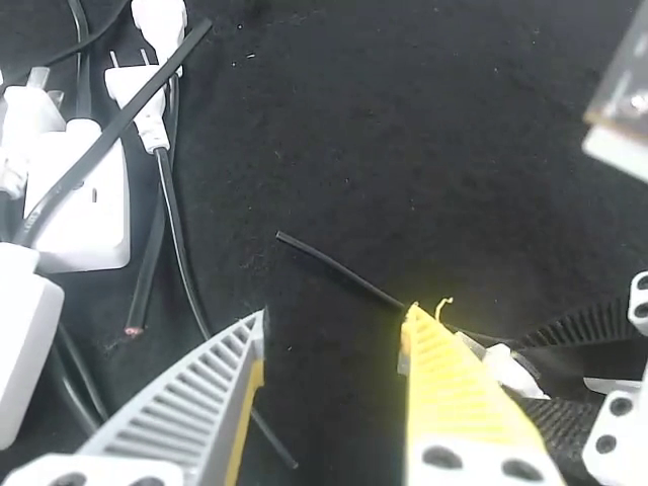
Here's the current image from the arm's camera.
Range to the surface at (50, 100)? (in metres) Approx. 0.173m
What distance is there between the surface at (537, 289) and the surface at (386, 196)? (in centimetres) Approx. 7.9cm
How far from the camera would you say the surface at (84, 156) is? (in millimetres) Approx. 162mm
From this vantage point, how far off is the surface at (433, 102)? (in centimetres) Approx. 24.5cm
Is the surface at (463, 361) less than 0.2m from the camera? Yes
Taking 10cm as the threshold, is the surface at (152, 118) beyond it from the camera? Yes
